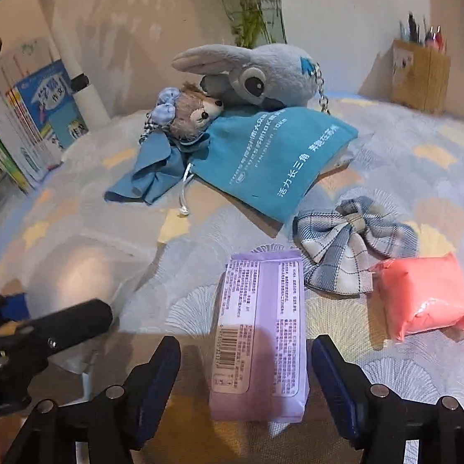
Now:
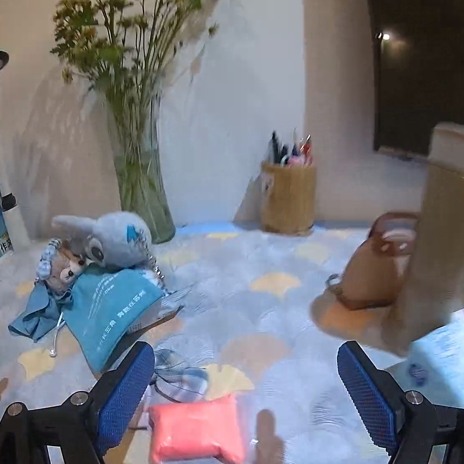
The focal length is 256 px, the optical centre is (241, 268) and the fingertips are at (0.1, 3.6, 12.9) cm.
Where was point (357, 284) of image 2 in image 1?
out of view
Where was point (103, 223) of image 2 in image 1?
[265, 51]
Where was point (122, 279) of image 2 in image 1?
[294, 115]
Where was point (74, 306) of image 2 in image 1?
[210, 153]
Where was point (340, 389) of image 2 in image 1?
out of view
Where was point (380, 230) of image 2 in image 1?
out of view
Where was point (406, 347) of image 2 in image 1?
out of view
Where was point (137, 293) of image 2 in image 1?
[328, 128]
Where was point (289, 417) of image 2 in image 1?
out of view
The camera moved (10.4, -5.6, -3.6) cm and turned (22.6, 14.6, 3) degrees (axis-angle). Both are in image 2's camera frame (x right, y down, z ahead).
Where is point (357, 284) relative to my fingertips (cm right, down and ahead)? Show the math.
Same point in image 1: out of view, so can't triangulate
Depth by eye ≈ 26.1 cm
Right of the camera ≈ 12.7 cm
Down from the camera ≈ 1.8 cm
From the fingertips = (right, down, depth) - fingertips = (12.7, 1.8, 26.1) - (0.1, 3.6, 12.9) = (12.6, -1.8, 13.2) cm
Between the fingers? no
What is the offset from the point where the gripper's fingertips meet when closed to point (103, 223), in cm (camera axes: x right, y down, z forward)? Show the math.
Same point in image 1: (265, 51)
Lens distortion: too large to triangulate
Depth by eye ≈ 21.5 cm
Right of the camera ≈ -13.1 cm
Down from the camera ≈ -4.3 cm
From the fingertips = (right, down, depth) - fingertips = (-13.1, -4.3, 21.5) - (0.1, 3.6, 12.9) = (-13.2, -7.9, 8.6) cm
Between the fingers? no
